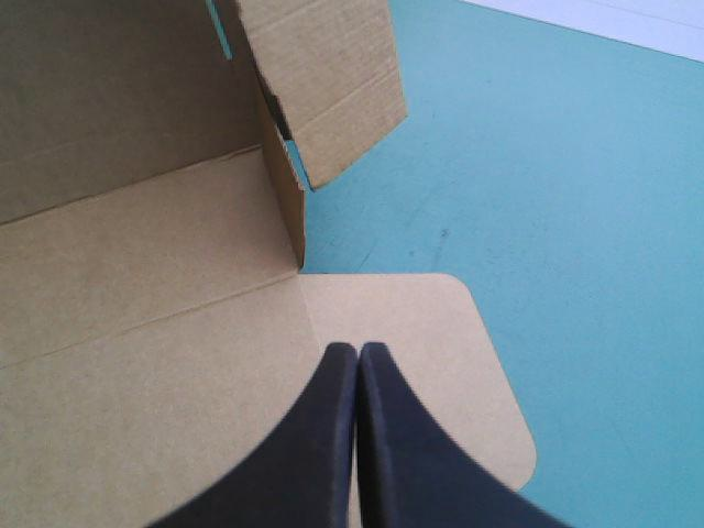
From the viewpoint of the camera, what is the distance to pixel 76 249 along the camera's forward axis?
0.41 metres

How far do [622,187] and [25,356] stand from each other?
50.3 centimetres

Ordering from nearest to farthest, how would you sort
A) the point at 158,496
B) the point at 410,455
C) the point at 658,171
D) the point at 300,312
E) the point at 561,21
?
the point at 410,455 → the point at 158,496 → the point at 300,312 → the point at 658,171 → the point at 561,21

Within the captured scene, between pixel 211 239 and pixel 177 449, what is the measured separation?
153mm

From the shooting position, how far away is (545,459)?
360 mm

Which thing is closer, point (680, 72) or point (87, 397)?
point (87, 397)

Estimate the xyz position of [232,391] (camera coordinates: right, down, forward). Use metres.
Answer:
(-0.078, 0.101, 0.361)

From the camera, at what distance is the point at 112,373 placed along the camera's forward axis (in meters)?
0.36

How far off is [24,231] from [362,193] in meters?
0.26

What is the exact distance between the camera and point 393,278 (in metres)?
0.43

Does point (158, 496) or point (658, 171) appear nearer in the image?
point (158, 496)

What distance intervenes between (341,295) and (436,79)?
27.9 cm

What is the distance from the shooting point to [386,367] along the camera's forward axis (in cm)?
10.5

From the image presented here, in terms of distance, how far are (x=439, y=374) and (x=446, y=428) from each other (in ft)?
0.12

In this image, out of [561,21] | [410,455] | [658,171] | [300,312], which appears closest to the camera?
[410,455]

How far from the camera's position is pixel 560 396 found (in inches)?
15.17

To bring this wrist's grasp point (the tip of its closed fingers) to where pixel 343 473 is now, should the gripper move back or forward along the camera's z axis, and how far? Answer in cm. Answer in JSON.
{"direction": "back", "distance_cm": 5.0}

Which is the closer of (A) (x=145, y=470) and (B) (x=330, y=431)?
(B) (x=330, y=431)

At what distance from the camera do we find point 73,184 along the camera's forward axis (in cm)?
40.1

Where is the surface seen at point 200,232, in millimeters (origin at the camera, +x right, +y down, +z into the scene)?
(-116, -5, 422)

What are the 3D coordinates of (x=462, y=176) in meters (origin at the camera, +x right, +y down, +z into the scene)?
(0.102, -0.057, 0.495)

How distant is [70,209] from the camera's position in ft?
1.38

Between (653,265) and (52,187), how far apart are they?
1.565ft

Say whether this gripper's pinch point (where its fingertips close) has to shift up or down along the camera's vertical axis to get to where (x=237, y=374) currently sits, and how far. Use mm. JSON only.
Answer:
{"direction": "down", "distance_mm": 60}

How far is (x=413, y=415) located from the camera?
8.8cm

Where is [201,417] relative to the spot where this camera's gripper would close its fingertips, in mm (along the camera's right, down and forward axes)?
(-97, 83, 228)

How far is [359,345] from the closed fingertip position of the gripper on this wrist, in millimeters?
271
